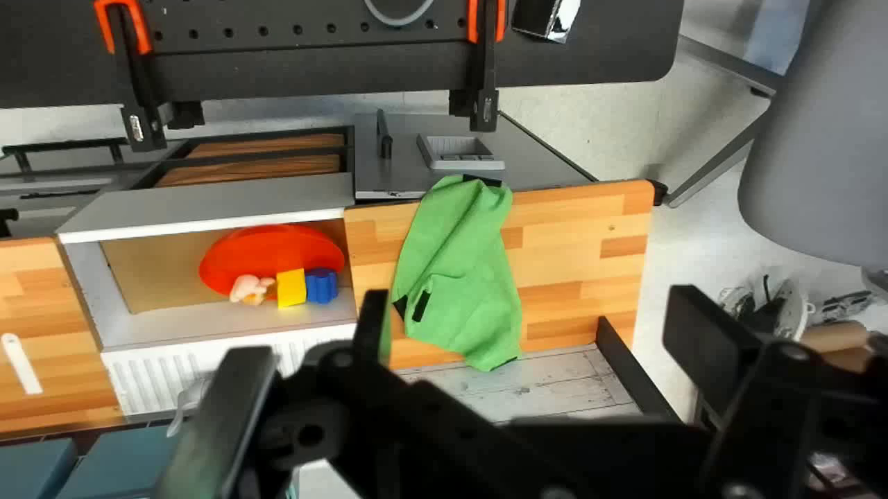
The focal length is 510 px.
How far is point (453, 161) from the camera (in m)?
0.69
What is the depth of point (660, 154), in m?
1.24
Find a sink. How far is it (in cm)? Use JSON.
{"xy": [173, 328], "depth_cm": 68.9}
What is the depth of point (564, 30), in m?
0.57
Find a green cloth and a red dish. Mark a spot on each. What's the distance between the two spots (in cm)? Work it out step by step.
Green cloth: pixel (461, 298), depth: about 65.4 cm
Red dish: pixel (257, 249), depth: about 66.1 cm
Difference across the image: about 27.3 cm
Depth difference = 66.1 - 65.4 = 0.7 cm
Distance = sqrt(difference across the image^2 + depth difference^2) = sqrt(27.3^2 + 0.7^2) = 27.3 cm
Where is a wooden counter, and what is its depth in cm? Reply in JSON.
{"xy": [576, 264], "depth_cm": 66.9}
